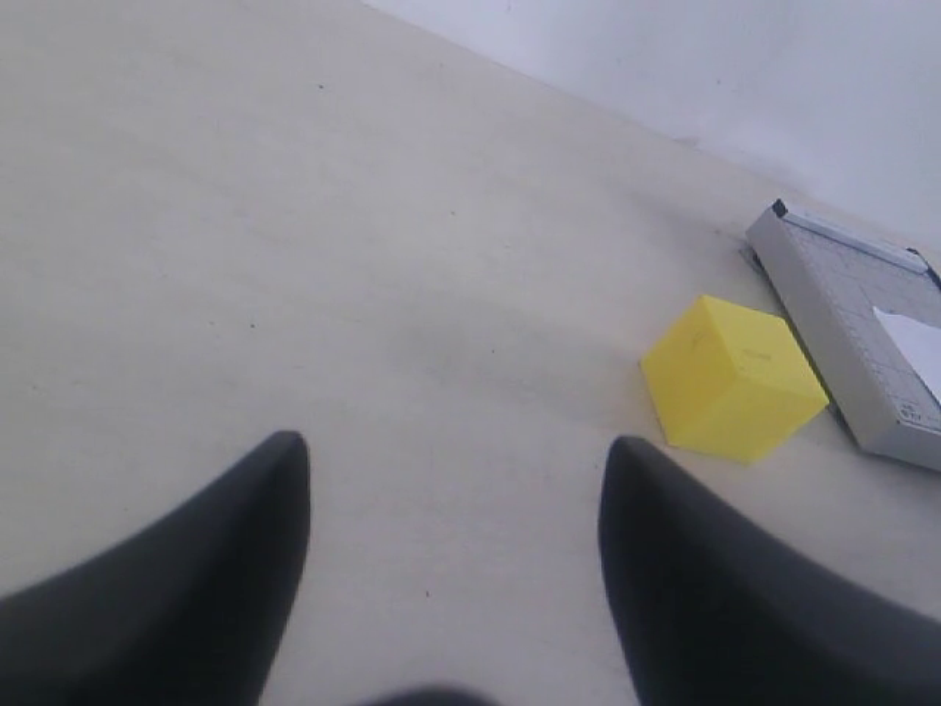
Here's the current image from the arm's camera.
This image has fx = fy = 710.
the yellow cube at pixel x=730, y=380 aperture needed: 8.5 cm
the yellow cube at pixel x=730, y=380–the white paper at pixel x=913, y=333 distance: 27.2 cm
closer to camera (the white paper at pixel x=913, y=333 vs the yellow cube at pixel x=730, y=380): The yellow cube
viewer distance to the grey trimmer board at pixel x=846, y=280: 54.6 cm
